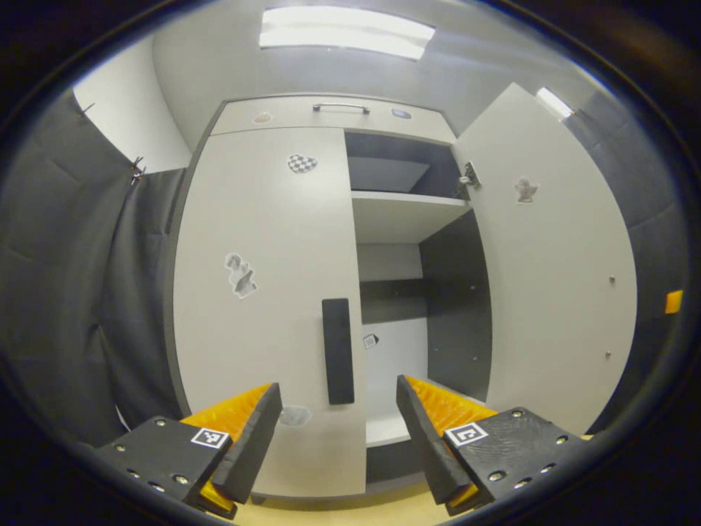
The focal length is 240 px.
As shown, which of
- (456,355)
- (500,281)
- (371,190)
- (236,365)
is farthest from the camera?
(371,190)

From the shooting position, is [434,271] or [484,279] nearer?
[484,279]

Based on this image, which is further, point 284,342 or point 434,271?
point 434,271

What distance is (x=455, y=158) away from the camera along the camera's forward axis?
1.351ft

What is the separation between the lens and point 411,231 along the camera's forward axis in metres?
0.51

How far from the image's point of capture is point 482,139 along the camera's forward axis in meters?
0.33

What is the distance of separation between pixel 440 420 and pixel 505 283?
12.86 inches

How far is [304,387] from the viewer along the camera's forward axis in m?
0.26

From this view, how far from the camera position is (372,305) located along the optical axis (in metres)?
0.55

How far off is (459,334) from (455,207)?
295 mm

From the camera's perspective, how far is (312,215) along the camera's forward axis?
321mm

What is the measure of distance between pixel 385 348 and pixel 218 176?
0.54 m

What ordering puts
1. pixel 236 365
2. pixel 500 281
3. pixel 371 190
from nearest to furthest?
pixel 236 365 → pixel 500 281 → pixel 371 190

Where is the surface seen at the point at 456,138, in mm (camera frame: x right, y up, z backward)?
(243, 316, -417)

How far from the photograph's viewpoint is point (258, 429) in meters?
0.08

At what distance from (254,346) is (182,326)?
0.380 ft

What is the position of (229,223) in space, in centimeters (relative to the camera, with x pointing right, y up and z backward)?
(-17.5, 6.7, -30.4)

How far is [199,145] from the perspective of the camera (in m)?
0.33

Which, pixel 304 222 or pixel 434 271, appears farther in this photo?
pixel 434 271

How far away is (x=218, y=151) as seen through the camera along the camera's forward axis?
1.093ft

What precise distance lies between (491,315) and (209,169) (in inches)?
22.79

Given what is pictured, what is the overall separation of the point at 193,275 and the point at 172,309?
0.226 ft

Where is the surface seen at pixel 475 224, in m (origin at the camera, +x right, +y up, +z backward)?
(0.238, 0.083, -0.396)
